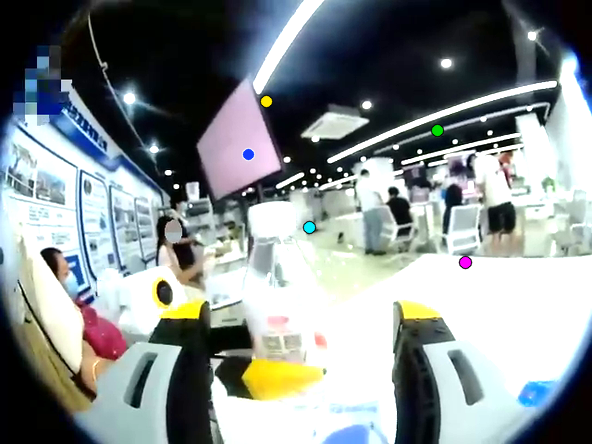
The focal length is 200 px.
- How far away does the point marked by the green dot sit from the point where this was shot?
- 3.82 m.
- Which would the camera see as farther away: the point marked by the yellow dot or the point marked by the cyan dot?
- The point marked by the cyan dot.
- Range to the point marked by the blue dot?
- 0.62 m.
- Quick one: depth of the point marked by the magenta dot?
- 0.69 m.
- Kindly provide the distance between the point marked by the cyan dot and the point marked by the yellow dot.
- 3.83 m.
